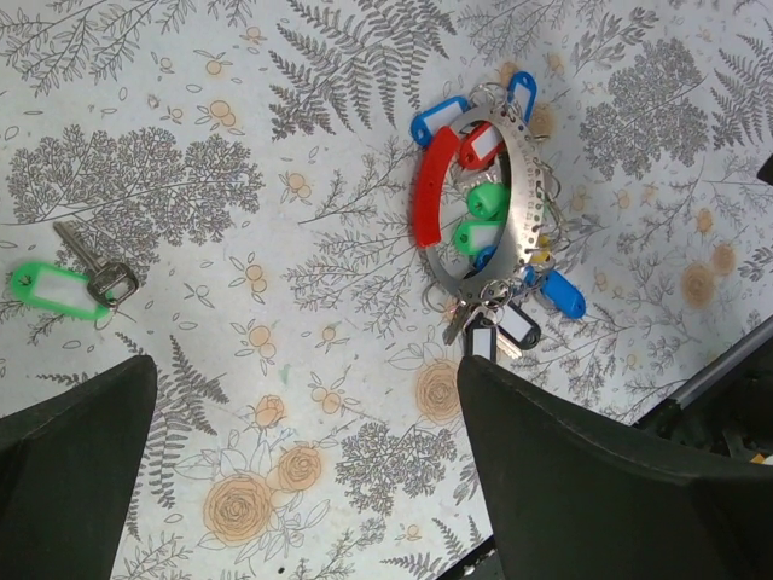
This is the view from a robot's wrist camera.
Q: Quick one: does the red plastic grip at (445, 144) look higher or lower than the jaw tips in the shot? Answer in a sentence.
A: The red plastic grip at (445, 144) is higher in the shot.
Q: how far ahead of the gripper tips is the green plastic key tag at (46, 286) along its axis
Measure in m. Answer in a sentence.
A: Only counting the approach direction, the green plastic key tag at (46, 286) is forward of the fingertip plane by 0.091 metres.
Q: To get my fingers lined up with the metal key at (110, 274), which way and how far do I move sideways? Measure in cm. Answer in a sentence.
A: The side offset from the fingertips to the metal key at (110, 274) works out to 10.7 centimetres left.
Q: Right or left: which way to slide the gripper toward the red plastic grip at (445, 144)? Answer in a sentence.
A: To reach the red plastic grip at (445, 144), the hand has to go right.
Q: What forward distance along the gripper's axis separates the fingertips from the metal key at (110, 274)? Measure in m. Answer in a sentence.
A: The metal key at (110, 274) lies ahead of the gripper tips, along the gripper axis, by 0.102 metres.
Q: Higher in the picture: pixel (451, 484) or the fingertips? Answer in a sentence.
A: The fingertips are higher in the picture.
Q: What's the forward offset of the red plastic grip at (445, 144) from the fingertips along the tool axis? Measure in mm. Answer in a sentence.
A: Measured along the approach axis, the fingertips are short of the red plastic grip at (445, 144) by 209 millimetres.
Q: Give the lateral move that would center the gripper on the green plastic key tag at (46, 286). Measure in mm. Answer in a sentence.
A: Relative to the jaws, the side-to-side position of the green plastic key tag at (46, 286) is 136 millimetres left.
